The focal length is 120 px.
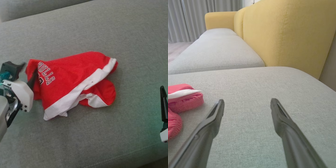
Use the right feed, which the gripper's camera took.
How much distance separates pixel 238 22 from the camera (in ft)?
5.922

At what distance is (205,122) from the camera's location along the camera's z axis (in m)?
0.078

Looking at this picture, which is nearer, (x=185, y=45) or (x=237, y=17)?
(x=237, y=17)

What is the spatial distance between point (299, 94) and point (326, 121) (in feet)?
0.300

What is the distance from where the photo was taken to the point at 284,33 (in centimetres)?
55.2

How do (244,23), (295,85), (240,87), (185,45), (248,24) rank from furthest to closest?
(185,45), (244,23), (248,24), (295,85), (240,87)

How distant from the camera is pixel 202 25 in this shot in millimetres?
3298

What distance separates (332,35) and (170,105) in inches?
28.42

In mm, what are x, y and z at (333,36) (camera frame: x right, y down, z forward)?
(412, -239, 608)

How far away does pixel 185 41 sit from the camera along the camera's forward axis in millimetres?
3376

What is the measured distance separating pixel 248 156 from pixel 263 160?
0.072ft

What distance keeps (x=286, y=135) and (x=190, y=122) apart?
194 millimetres

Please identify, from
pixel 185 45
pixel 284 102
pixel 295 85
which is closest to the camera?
pixel 284 102

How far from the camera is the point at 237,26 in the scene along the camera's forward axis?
194.0 centimetres

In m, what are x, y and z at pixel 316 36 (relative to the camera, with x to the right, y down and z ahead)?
(0.308, -0.223, 0.573)

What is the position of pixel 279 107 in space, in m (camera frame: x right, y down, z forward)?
(0.023, 0.019, 0.095)

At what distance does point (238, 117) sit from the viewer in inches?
8.67

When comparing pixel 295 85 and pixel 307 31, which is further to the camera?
pixel 307 31

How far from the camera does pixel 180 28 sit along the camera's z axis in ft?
10.502

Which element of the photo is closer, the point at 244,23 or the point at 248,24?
the point at 248,24

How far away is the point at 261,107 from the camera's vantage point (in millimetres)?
247

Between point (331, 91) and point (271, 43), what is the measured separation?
0.402 m

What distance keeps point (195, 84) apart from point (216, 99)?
10.6 cm
